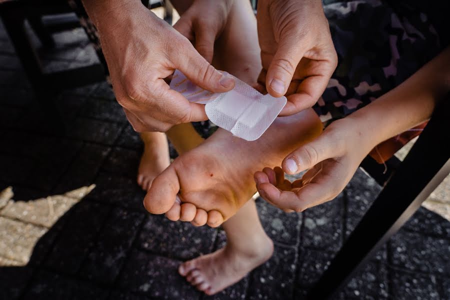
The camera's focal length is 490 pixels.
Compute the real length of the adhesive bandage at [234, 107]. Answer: 0.095 m.
